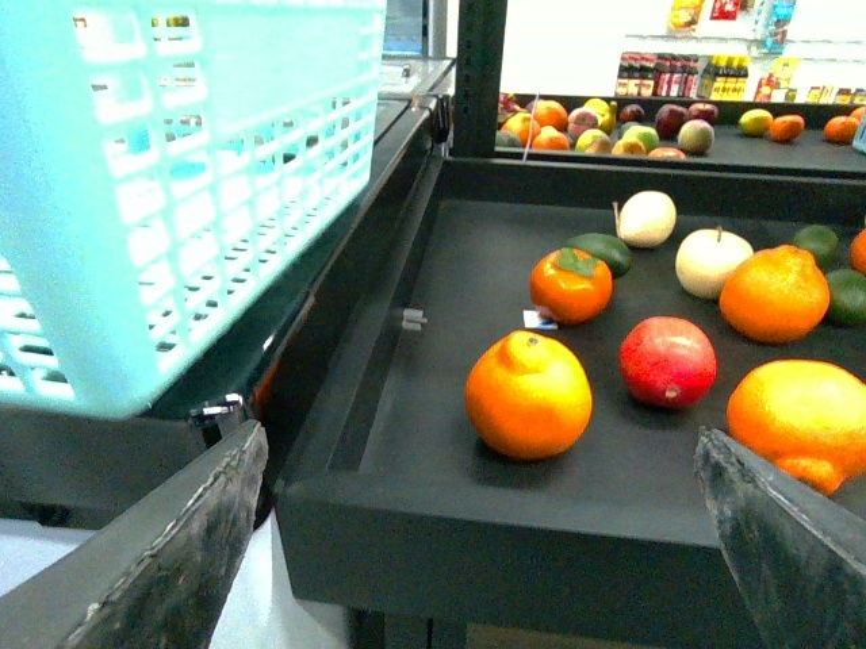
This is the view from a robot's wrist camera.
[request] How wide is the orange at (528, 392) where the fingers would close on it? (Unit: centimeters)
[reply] The orange at (528, 392): about 9.6 centimeters.
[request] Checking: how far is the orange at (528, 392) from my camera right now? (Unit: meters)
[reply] It's roughly 0.391 meters from the lens.
